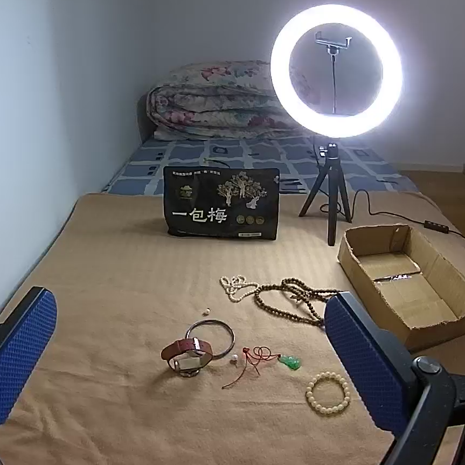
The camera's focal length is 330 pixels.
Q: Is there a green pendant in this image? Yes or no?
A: Yes
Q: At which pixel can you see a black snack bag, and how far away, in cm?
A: (x=221, y=209), 67 centimetres
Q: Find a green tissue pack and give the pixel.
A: I don't see the green tissue pack anywhere in the frame.
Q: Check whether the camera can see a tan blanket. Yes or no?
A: Yes
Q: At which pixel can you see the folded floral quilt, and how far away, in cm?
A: (x=213, y=102), 135 centimetres
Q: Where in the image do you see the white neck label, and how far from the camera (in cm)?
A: I don't see a white neck label.
